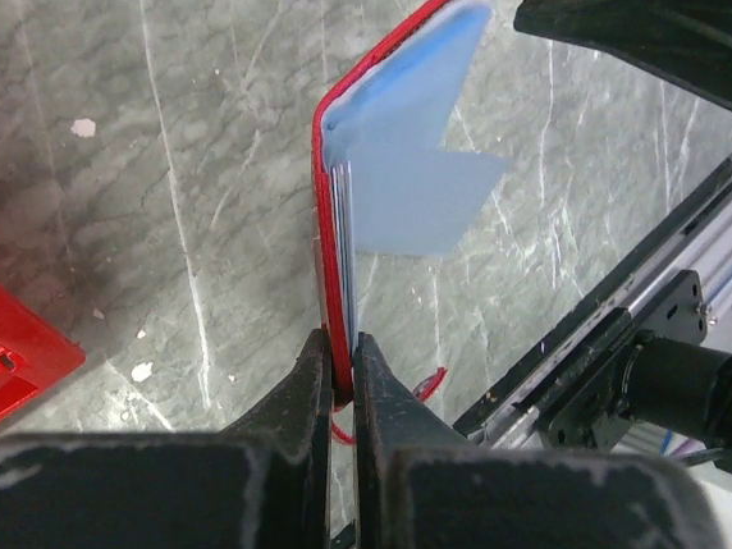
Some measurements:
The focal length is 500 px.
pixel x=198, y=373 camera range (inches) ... 8
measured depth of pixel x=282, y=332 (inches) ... 9
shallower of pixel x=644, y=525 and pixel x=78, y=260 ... pixel x=644, y=525
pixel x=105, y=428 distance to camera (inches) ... 8
